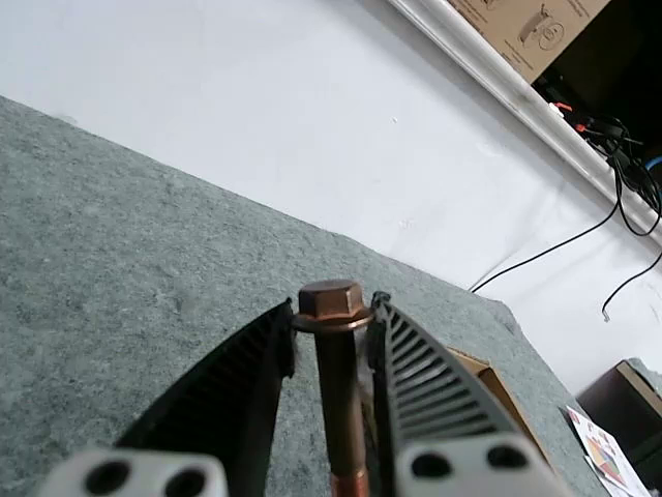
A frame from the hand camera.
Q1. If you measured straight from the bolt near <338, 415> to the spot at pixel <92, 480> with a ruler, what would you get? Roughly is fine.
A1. 0.07 m

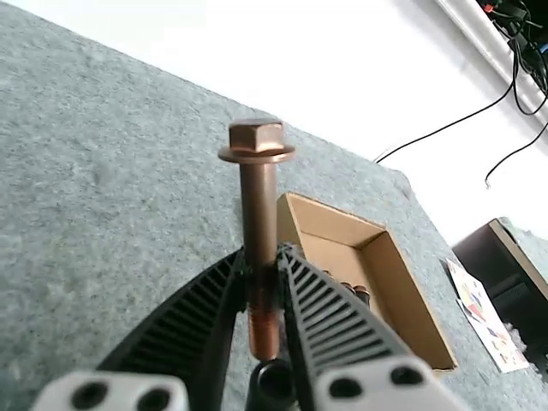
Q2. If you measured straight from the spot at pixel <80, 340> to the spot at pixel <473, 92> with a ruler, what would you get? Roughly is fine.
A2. 0.69 m

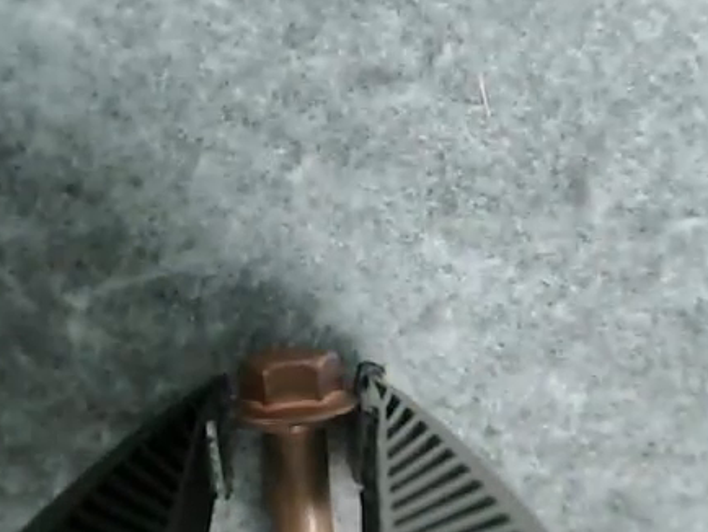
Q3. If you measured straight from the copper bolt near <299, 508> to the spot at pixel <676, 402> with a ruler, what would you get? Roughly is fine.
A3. 0.08 m

